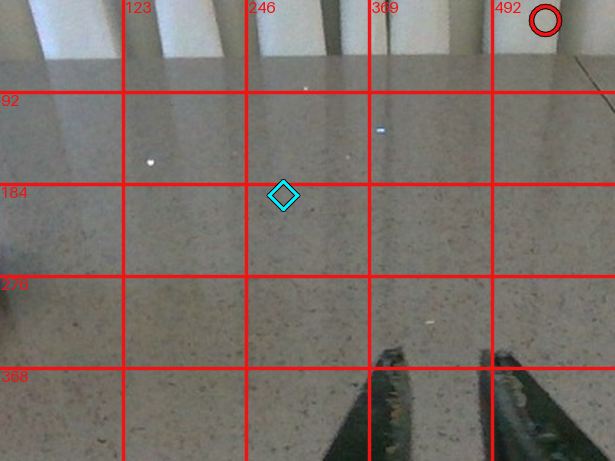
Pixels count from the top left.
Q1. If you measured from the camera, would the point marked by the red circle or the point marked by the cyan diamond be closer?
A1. point marked by the cyan diamond

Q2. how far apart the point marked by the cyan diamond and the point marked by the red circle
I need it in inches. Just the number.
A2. 14.6

